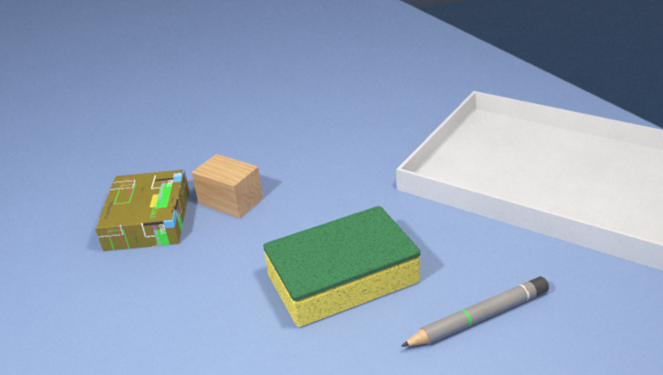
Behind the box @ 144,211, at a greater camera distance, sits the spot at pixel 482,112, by 6.2 inches.
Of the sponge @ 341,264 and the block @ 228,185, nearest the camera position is the sponge.
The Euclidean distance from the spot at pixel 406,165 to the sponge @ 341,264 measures 6.6 inches.
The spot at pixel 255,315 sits 19.8 inches from the camera.
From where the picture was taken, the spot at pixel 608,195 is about 23.4 inches away.
